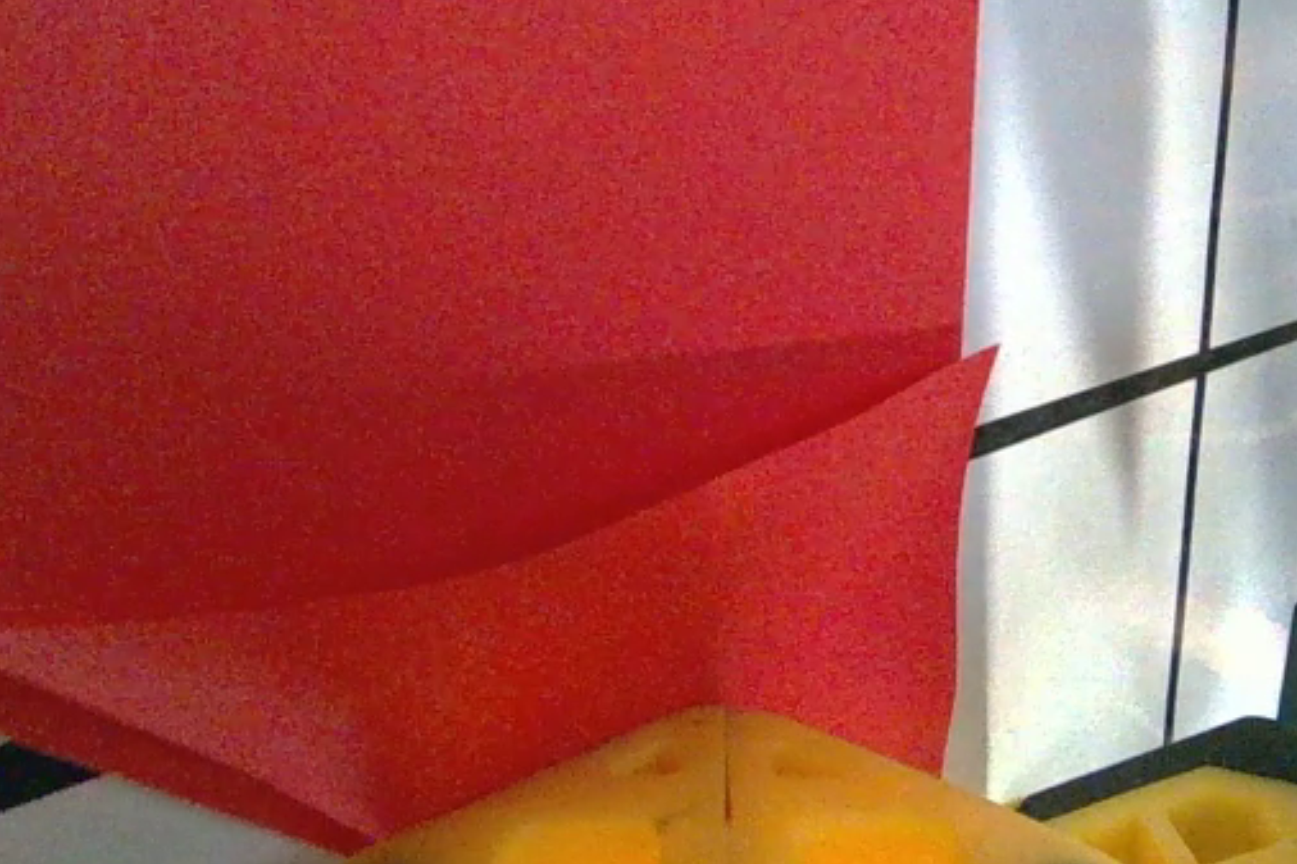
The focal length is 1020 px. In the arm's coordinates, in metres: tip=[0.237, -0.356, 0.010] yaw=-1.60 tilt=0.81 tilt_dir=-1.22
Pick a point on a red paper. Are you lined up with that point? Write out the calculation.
Red paper: pixel (413, 170)
Going straight down, the gripper lands at: (701, 755)
Offset right in the picture ≈ -0.027 m
Offset up in the picture ≈ 0.053 m
Picture right, in the arm's axes = (cos(yaw), sin(yaw)) = (cos(-1.60), sin(-1.60)) = (-0.029, -1.000)
Picture up, in the arm's axes = (-sin(yaw), cos(yaw)) = (1.000, -0.029)
Move = offset right × picture right + offset up × picture up = -0.027 × (-0.029, -1.000) + 0.053 × (1.000, -0.029) = (0.054, 0.025) m
Target = tip + move = (0.237, -0.356) + (0.054, 0.025) = (0.291, -0.331) m
Length of the move = √(0.054² + 0.025²) = 0.060 m
Lined up (within 0.02 m)? 0.060 ≥ 0.02, so no
